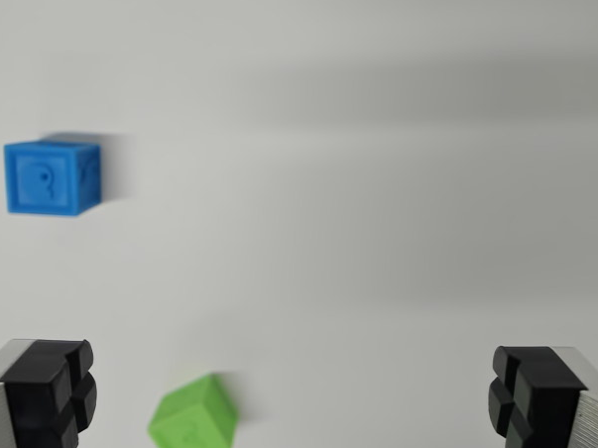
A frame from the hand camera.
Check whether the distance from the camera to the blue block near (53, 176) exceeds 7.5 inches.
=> Yes
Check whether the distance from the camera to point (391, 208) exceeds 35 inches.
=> No
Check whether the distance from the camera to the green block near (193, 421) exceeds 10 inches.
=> Yes
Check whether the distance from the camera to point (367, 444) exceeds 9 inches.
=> Yes
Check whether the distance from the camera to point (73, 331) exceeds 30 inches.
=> No
